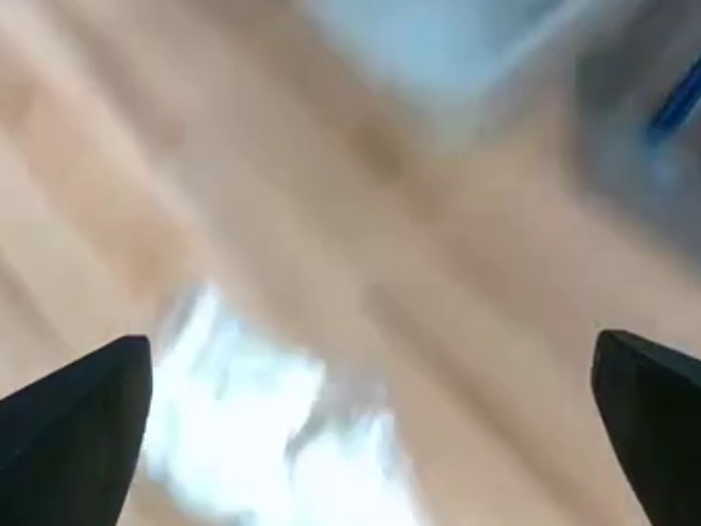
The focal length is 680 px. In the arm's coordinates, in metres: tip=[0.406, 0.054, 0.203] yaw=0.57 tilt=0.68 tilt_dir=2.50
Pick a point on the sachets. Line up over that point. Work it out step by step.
Sachets: at (289, 456)
Where the gripper would land: (476, 419)
Error right in the picture: about -0.078 m
Error up in the picture: about -0.016 m
Picture right, in the arm's axes = (cos(yaw), sin(yaw)) = (cos(0.57), sin(0.57)) = (0.842, 0.540)
Picture up, in the arm's axes = (-sin(yaw), cos(yaw)) = (-0.540, 0.842)
Move = error right * picture right + error up * picture up = -0.078 * (0.842, 0.540) + (-0.016) * (-0.540, 0.842) = (-0.057, -0.056) m
New position = tip + move = (0.406, 0.054) + (-0.057, -0.056) = (0.349, -0.002) m
Length of the move = sqrt((-0.057)^2 + (-0.056)^2) = 0.080 m
Lined up to begin with (within 0.02 m)? 0.080 >= 0.02, so no
